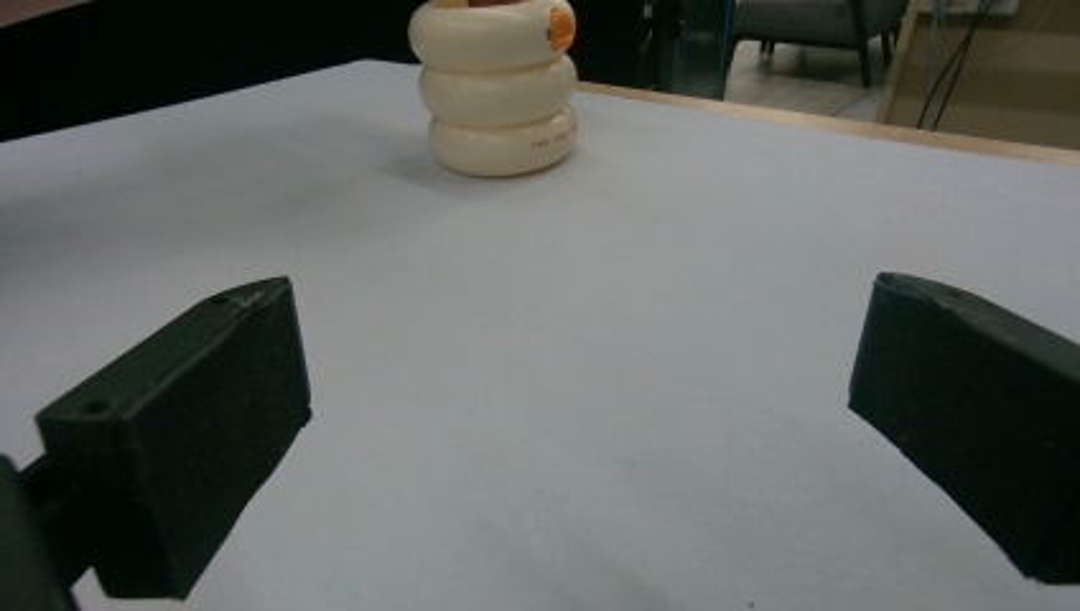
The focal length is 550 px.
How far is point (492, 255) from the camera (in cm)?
28.2
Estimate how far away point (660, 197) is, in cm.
32.6
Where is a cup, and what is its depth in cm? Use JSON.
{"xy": [497, 85], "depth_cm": 32.7}
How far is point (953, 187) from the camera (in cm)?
31.2
